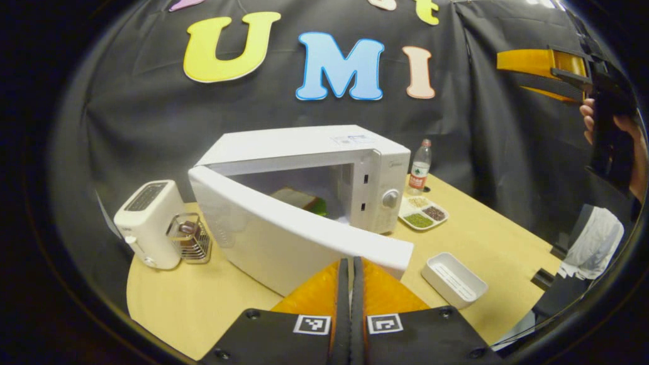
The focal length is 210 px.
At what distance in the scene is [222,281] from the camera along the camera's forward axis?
37.0 cm

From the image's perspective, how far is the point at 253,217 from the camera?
0.20m

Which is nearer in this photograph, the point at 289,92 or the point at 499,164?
the point at 289,92

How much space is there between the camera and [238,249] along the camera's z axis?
303 millimetres

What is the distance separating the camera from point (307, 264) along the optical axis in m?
0.19

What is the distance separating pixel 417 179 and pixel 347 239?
0.61 metres

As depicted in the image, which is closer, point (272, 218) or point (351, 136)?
point (272, 218)

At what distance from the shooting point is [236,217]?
0.772 ft

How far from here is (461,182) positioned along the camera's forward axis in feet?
3.16

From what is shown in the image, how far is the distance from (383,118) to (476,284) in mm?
760

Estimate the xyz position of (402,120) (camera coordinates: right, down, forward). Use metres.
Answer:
(0.346, -0.314, 0.808)

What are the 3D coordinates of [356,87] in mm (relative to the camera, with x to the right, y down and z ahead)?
(118, -416, 690)

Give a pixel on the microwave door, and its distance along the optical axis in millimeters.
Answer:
[297,235], 174 millimeters

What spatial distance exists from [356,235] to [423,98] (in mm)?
905

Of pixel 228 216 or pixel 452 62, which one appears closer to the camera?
pixel 228 216

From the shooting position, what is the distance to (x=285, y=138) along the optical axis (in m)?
0.48

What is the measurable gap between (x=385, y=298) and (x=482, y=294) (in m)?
0.45

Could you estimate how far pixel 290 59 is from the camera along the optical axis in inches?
22.40
